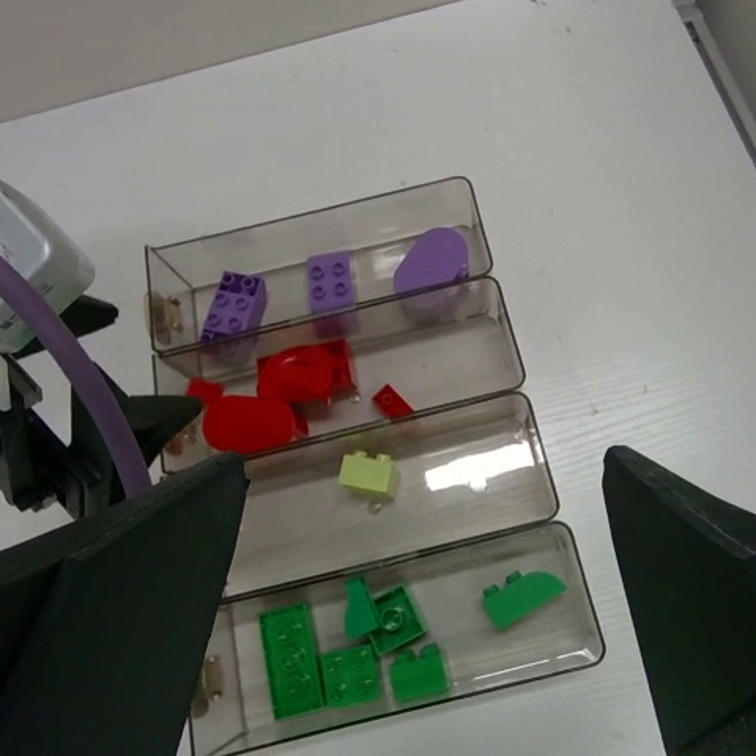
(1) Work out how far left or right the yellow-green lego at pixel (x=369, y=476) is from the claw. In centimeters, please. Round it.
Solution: left by 4 centimeters
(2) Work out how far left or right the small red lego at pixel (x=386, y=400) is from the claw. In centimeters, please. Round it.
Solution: left by 3 centimeters
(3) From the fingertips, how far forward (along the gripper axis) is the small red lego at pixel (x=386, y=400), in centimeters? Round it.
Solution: 18 centimeters
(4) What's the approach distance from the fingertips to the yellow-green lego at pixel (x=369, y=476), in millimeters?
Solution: 124 millimeters
